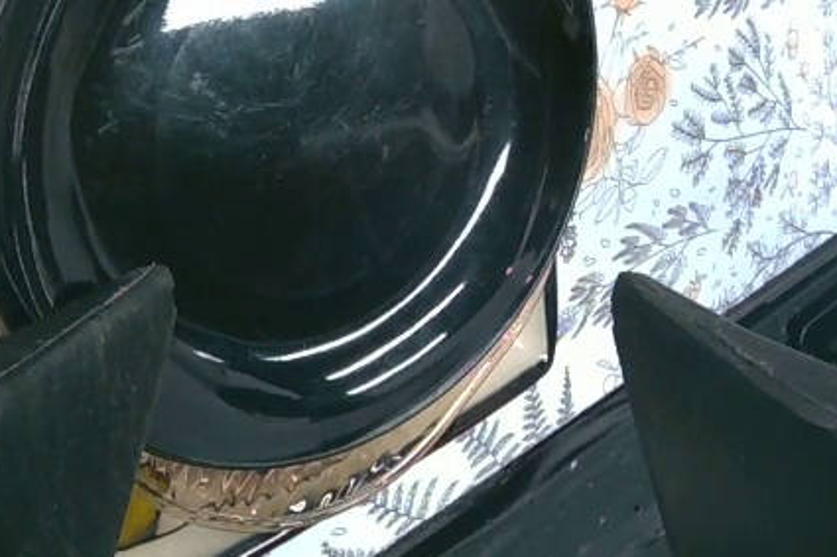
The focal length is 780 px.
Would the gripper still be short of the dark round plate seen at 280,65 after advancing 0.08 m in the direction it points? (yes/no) No
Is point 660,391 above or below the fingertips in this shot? Below
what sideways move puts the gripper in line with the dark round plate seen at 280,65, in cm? left 2.4
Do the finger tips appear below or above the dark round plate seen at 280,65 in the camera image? Below
